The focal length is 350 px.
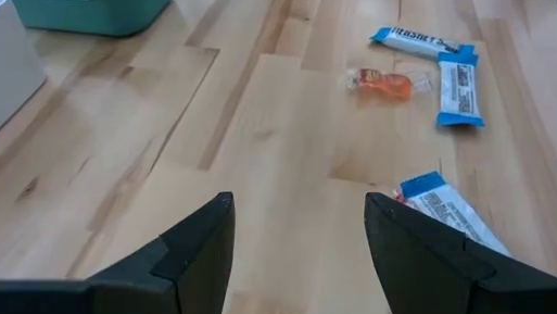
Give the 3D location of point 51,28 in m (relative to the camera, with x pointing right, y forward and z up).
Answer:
(-0.263, 0.392, 0.148)

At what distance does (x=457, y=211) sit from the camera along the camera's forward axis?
22.5cm

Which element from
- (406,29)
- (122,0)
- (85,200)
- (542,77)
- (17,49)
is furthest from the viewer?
(406,29)

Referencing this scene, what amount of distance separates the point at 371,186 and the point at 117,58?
11.31 inches

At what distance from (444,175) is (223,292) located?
0.211 meters

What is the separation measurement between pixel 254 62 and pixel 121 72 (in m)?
0.134

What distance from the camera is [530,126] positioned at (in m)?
0.281

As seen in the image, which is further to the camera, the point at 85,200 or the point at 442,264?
the point at 85,200

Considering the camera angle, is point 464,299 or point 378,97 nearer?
point 464,299

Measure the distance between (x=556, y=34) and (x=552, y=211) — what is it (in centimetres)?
23.5

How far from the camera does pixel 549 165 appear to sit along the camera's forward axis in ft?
0.839

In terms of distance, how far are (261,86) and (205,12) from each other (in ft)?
0.523

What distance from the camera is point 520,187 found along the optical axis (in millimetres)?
245

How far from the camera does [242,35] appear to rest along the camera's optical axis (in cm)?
38.0

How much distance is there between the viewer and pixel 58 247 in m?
0.225

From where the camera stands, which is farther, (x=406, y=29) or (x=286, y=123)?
(x=406, y=29)

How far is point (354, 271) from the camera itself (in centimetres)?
21.1

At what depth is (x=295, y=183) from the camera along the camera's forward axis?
25.3 cm

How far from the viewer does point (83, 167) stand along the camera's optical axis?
26.8 cm

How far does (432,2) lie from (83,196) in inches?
16.55

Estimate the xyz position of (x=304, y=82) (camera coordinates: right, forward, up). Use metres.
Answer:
(0.024, 0.326, 0.070)

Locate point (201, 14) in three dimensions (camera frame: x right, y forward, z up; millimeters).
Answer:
(-92, 411, 170)

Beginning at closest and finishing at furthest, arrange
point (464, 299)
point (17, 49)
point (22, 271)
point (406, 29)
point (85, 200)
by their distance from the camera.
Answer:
1. point (464, 299)
2. point (22, 271)
3. point (85, 200)
4. point (17, 49)
5. point (406, 29)
